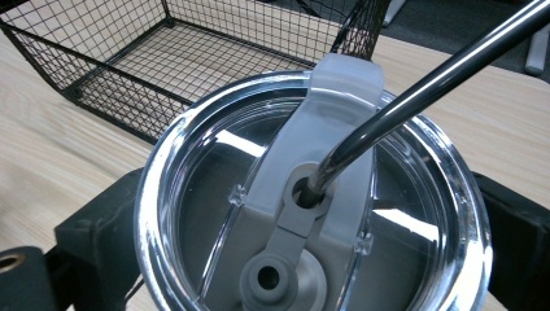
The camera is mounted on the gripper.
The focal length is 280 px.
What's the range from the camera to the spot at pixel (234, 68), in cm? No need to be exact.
38 cm

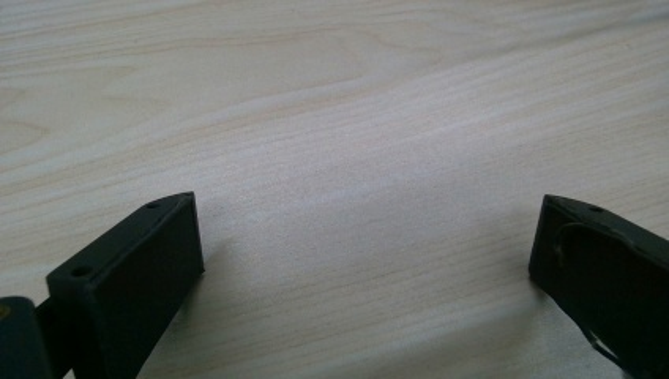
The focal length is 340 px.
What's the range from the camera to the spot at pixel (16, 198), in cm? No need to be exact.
11 cm

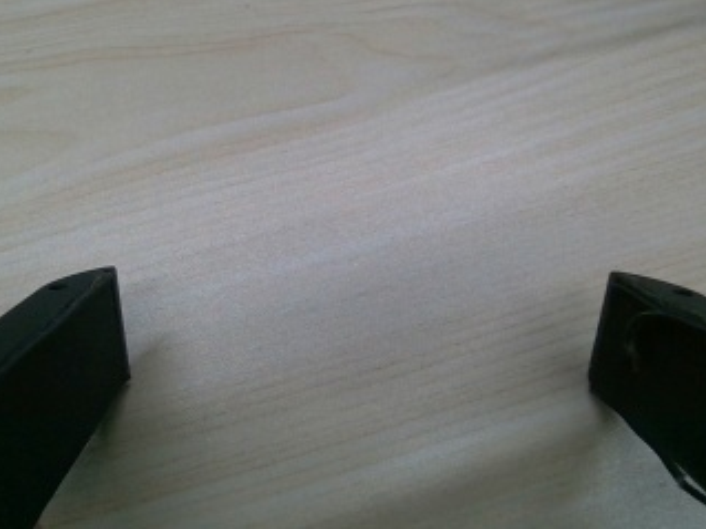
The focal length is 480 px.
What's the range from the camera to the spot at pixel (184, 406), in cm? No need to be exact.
10 cm

